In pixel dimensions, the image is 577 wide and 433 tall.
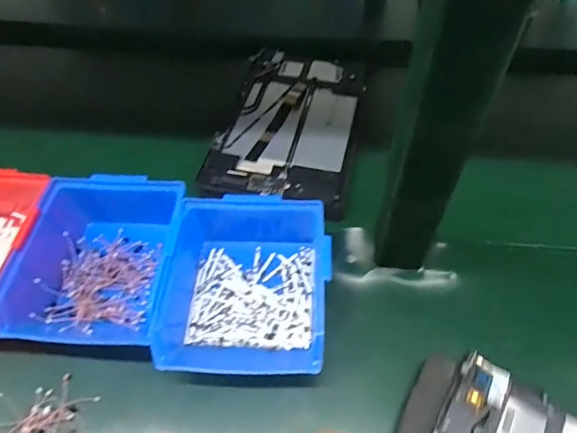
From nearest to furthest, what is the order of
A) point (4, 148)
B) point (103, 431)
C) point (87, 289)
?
point (103, 431) < point (87, 289) < point (4, 148)

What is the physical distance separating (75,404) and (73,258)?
12.9cm

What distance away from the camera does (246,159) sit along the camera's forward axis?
1.507 feet

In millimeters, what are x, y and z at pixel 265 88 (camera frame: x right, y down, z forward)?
(-28, -159, 532)

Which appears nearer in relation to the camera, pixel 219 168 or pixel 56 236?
pixel 56 236

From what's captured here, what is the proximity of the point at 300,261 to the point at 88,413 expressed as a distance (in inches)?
8.08

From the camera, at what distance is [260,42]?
1017 mm

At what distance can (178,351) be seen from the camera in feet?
1.114

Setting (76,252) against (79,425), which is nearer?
(79,425)

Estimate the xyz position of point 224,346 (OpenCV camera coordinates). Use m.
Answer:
(-0.052, 0.107, 0.358)

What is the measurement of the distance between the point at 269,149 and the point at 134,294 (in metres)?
0.201

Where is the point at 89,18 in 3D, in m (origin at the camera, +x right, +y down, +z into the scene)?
(-0.525, -0.526, 1.158)

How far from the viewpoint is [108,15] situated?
1.200 m

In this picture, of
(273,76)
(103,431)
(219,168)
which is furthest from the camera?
(273,76)

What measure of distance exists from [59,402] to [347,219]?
11.26 inches

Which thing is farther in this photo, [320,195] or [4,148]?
[4,148]

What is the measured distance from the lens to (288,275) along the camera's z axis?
389 millimetres

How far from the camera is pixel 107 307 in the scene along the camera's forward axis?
0.378m

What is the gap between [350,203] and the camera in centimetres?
43.2

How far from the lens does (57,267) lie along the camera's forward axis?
389 millimetres

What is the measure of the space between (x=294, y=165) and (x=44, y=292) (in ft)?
0.834

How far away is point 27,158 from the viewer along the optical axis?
34.66 inches

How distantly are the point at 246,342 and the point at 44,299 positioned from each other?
0.573 ft
